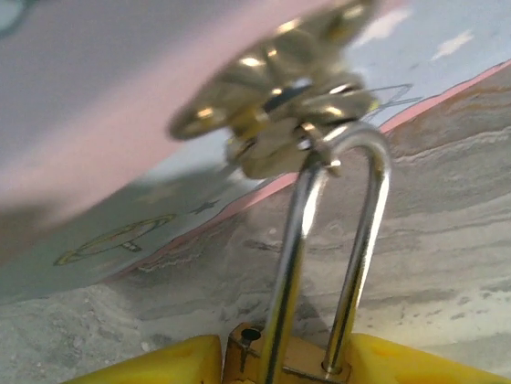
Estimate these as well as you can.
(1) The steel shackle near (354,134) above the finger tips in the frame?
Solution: Yes.
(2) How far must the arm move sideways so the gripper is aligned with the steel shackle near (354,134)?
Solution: My estimate is 1.1 cm to the right.
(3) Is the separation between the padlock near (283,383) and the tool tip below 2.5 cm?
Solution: Yes
